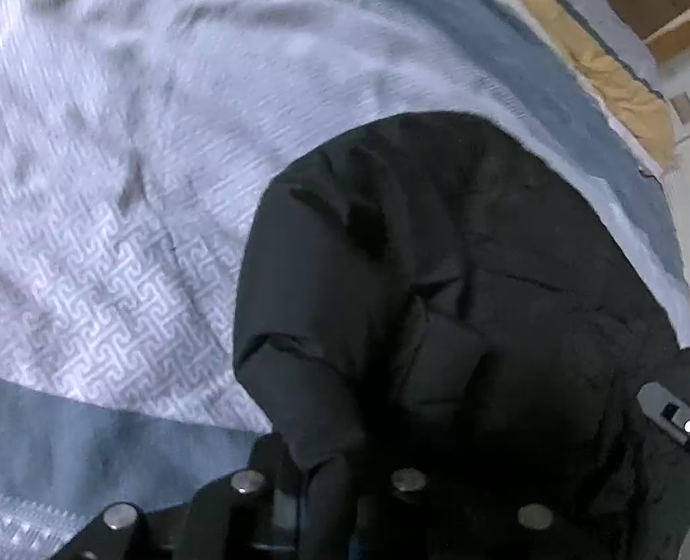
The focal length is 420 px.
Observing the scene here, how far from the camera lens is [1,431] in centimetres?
9.2

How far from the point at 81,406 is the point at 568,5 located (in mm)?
966

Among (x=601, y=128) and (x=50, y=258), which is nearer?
(x=50, y=258)

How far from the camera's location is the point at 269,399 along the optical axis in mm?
103

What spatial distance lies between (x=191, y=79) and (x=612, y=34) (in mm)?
1000

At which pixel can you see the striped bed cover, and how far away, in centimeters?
[65, 175], 12.6 centimeters

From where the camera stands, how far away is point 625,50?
716 millimetres

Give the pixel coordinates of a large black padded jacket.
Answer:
[470, 270]

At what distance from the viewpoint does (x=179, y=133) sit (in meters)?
0.158

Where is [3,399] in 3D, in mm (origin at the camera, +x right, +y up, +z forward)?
(-109, -38, 95)

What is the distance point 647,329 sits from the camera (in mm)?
191

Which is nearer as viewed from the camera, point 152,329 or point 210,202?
point 152,329

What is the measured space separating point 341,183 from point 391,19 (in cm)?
22.7

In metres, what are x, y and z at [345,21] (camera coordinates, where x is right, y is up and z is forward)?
(0.002, 0.178, 0.247)

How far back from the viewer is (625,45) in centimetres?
71.8

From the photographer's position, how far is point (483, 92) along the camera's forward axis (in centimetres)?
32.1

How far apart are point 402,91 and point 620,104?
823mm

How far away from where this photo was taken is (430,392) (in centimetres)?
14.4

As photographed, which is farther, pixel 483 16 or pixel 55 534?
pixel 483 16
